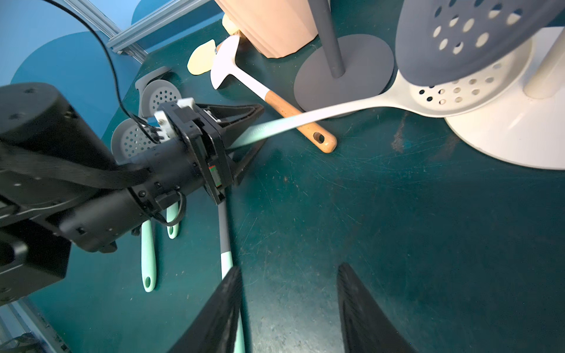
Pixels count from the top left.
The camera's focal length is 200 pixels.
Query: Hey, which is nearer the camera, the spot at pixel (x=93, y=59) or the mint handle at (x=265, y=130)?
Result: the mint handle at (x=265, y=130)
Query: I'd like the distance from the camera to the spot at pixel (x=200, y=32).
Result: roughly 0.580 m
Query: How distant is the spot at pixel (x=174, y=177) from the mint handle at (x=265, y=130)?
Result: roughly 0.105 m
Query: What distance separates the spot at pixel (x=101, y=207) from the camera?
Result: roughly 0.152 m
